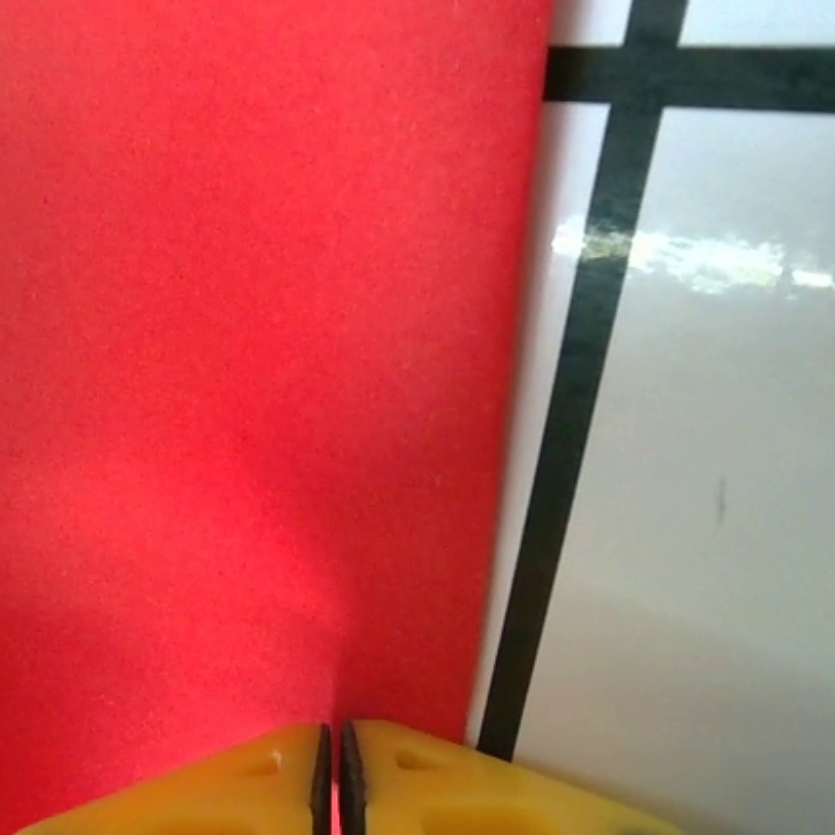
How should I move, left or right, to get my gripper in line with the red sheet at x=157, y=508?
left
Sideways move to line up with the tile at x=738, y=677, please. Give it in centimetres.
right: 3.2
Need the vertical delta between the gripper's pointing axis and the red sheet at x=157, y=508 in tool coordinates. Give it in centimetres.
up: 2.3
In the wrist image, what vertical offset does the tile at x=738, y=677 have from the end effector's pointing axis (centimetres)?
up: 2.9
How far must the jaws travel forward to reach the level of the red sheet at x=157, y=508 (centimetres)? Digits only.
2.1
